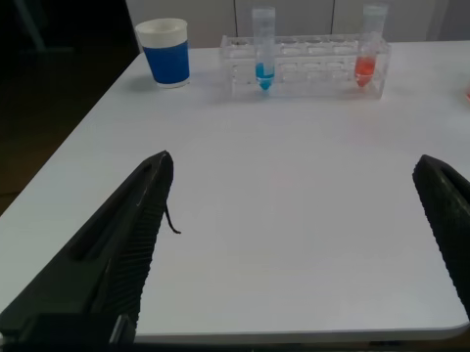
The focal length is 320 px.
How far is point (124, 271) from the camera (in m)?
0.073
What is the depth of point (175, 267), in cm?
26.1
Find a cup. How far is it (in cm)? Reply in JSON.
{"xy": [162, 33], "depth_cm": 45.6}
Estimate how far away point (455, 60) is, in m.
0.578
